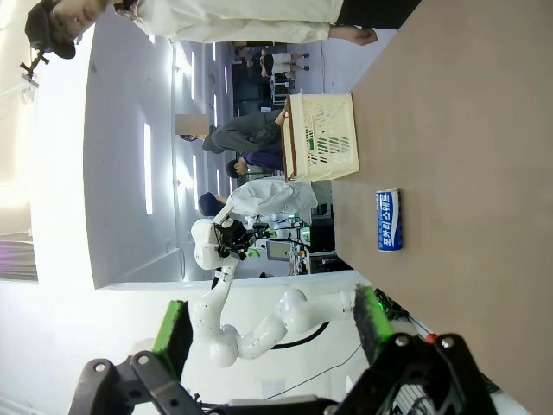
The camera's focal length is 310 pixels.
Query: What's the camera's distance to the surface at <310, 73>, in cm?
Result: approximately 551.8 cm
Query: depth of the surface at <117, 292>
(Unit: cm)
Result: approximately 211.4 cm
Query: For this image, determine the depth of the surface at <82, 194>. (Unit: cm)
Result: approximately 208.6 cm
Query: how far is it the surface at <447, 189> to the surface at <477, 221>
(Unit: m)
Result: approximately 0.091 m
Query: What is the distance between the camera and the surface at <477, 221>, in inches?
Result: approximately 14.7 in
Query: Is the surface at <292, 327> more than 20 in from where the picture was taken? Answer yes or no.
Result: yes
